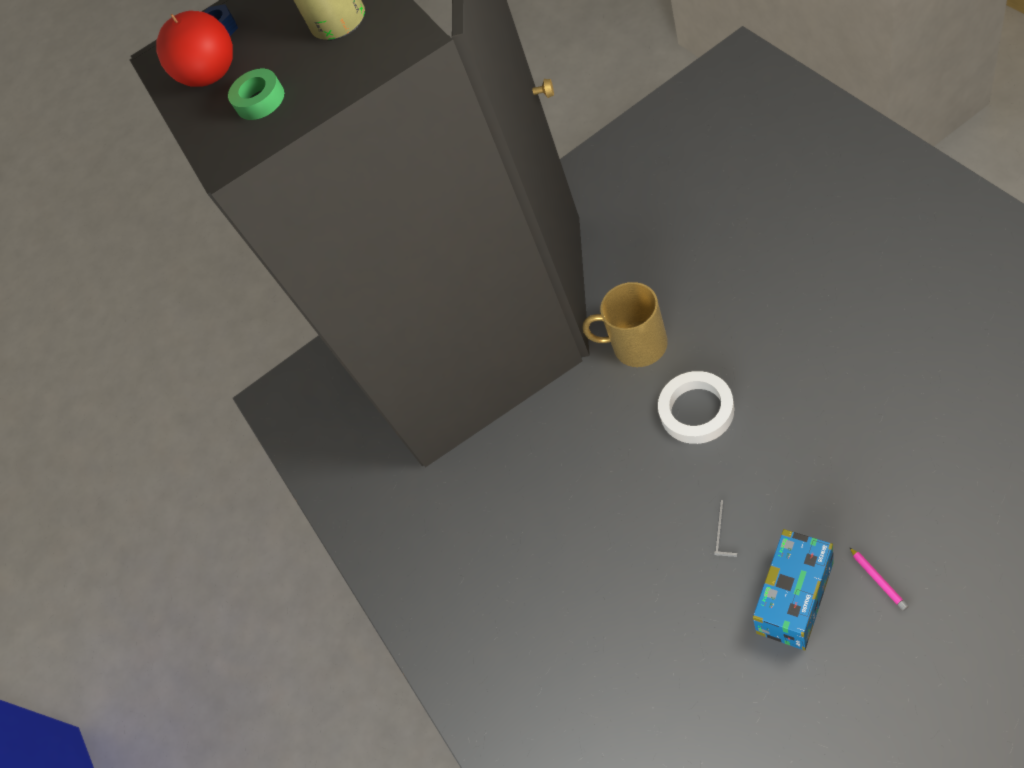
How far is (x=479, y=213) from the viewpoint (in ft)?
4.122

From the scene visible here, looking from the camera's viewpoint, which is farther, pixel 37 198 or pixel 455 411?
pixel 37 198

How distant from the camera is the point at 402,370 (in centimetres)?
138.8

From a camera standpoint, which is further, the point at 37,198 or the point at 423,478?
the point at 37,198

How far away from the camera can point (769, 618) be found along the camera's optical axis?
124.6 cm

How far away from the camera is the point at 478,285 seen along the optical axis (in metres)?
1.348

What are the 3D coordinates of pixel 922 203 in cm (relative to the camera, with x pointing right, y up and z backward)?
(64.4, 28.3, -157.6)

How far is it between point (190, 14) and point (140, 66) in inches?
5.56

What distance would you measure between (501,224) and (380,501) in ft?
1.690

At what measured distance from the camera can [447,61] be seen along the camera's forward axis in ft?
3.530

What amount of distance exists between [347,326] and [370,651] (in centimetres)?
122.0

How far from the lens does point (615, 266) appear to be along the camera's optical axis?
1.677 metres

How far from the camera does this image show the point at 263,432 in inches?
66.95

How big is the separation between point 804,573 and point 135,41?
3457 mm

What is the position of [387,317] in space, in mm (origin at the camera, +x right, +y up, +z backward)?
(-161, 86, -1300)

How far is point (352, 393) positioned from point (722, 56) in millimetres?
919

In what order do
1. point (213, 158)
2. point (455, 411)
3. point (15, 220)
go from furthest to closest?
point (15, 220)
point (455, 411)
point (213, 158)

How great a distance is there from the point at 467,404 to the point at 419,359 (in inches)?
6.19

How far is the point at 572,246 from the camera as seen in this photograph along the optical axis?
5.271ft

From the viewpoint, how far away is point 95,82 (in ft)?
12.227

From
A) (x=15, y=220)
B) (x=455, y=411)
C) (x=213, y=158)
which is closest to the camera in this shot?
(x=213, y=158)

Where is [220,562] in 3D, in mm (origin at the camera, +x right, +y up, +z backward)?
(-729, -446, -2511)

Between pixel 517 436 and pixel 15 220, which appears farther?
pixel 15 220
